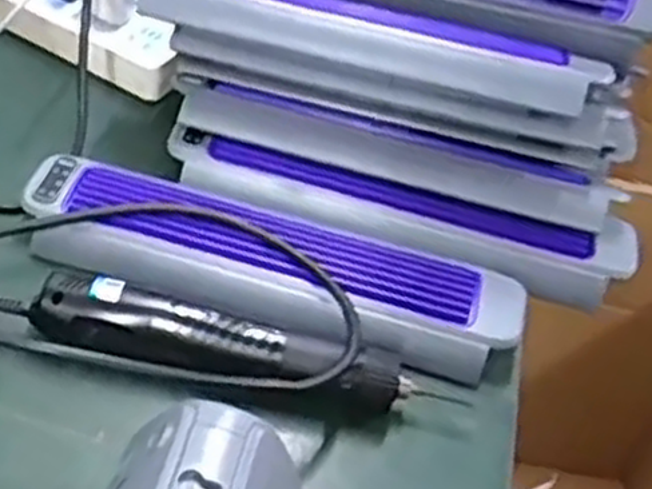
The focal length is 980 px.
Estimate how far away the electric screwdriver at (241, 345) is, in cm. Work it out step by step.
Opposite edges: (31, 303), (407, 386)
Actual size across the view ≈ 20.8 cm
Size in the image = sqrt((407 - 31)^2 + (386 - 303)^2) = 385 px
Depth = focal length * actual size / size in the image = 980 * 20.8 / 385 = 52.9 cm
